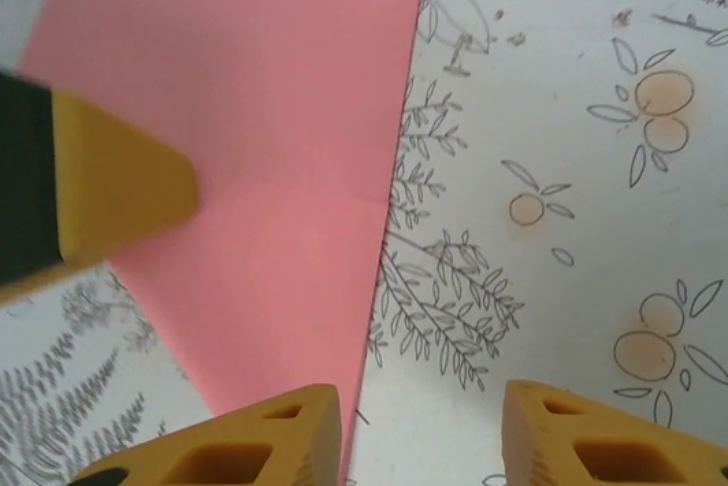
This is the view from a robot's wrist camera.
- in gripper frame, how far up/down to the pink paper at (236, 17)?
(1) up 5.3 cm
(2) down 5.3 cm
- (1)
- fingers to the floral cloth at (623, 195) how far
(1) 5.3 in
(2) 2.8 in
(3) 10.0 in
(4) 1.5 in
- (2)
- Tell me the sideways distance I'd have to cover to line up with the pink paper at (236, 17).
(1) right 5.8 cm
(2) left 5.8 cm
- (2)
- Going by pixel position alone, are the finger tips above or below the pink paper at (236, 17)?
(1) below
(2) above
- (1)
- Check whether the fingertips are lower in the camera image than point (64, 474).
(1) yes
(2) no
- (2)
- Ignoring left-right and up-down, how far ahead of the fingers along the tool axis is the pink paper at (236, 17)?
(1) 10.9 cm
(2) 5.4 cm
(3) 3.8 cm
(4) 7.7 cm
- (1)
